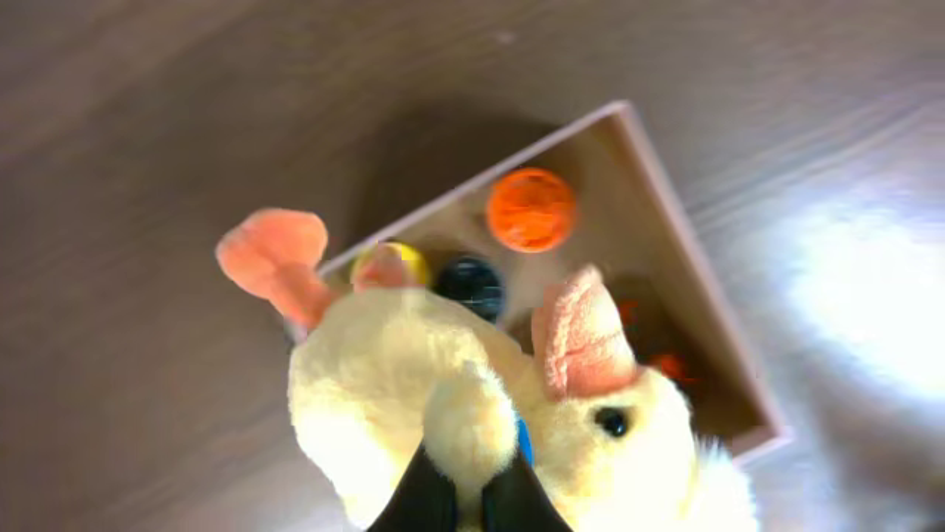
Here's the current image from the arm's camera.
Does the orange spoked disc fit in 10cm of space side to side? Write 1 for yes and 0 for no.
1
